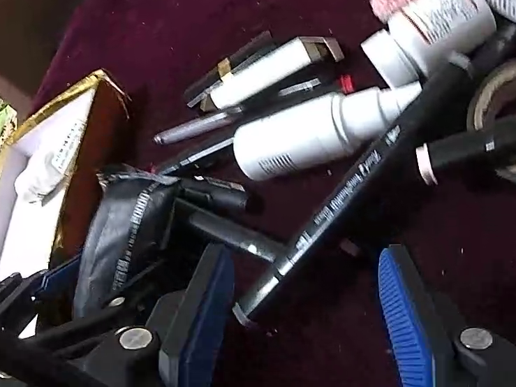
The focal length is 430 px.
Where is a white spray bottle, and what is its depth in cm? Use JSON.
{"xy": [318, 130], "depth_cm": 18.4}
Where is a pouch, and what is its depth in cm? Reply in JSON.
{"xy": [123, 235], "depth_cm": 20.7}
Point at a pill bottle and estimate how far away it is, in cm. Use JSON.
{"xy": [437, 25], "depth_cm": 16.8}
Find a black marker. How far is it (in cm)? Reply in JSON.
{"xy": [367, 165], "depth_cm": 16.6}
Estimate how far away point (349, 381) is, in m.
0.151
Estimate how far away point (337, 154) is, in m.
0.185
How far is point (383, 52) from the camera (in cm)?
18.3
